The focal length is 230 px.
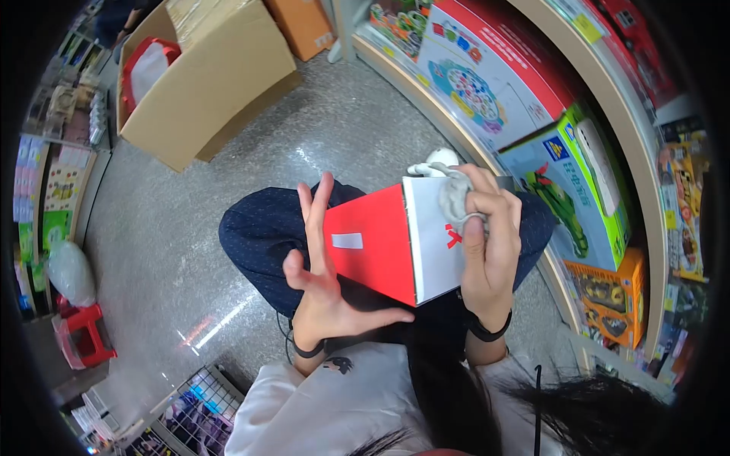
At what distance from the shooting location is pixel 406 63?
430 mm

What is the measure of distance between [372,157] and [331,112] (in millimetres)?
175

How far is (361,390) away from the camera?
23.7 centimetres

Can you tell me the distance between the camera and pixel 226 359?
2.037ft

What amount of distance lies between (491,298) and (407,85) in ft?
1.754

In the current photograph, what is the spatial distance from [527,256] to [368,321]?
1.107 feet

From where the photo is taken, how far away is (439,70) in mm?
367

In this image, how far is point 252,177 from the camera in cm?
59.7

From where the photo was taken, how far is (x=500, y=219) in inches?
5.87

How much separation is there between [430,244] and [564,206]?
374 mm

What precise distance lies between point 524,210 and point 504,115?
18.1cm

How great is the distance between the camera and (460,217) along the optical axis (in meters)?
0.166

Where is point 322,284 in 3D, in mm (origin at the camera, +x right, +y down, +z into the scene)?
(-33, 48, 182)

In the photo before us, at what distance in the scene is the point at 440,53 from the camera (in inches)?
12.75

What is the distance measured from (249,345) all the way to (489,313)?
725 mm

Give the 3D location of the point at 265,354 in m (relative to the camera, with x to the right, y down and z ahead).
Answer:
(-0.315, 0.419, 0.623)

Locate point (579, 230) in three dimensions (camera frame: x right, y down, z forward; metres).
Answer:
(0.433, 0.011, 0.314)

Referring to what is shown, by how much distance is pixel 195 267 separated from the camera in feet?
2.019
